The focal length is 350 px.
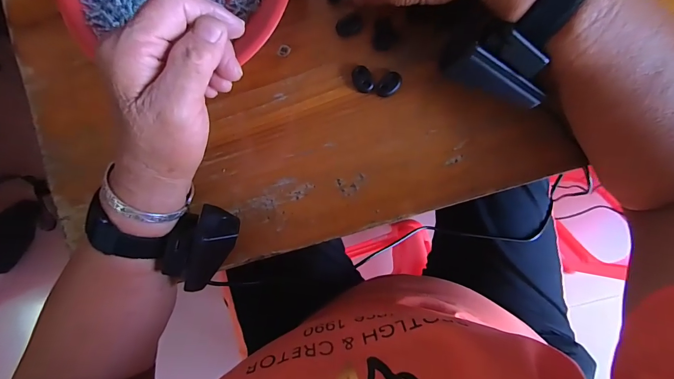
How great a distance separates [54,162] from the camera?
0.324 metres

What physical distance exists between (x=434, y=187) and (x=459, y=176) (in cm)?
2.2

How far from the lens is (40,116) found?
322 millimetres

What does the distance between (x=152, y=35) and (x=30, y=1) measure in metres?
0.252

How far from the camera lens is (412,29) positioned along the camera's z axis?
11.03 inches

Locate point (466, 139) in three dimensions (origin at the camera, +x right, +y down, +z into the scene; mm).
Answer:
(104, -40, 283)

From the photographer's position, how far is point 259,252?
304 mm

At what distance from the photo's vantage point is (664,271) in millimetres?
211

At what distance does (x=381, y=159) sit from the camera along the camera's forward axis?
29.1cm

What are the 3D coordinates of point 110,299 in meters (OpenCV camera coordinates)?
(-0.162, 0.079, 0.253)

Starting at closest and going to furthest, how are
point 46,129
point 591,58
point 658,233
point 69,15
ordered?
point 591,58
point 658,233
point 69,15
point 46,129

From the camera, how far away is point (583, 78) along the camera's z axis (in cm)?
20.9

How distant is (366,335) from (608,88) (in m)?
0.225

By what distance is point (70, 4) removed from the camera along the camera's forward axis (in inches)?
11.43

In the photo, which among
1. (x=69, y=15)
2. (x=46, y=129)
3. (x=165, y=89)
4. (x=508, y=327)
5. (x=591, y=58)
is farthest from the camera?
(x=508, y=327)

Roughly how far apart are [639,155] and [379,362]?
213mm

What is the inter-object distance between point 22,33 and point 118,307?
26.8cm

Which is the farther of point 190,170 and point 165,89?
point 190,170

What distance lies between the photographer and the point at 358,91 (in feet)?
0.948

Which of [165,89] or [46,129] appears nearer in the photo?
[165,89]

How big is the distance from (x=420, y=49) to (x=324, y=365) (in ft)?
0.818

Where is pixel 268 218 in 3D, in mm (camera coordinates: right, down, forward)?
(-59, 24, 301)

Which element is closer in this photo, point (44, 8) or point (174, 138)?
point (174, 138)
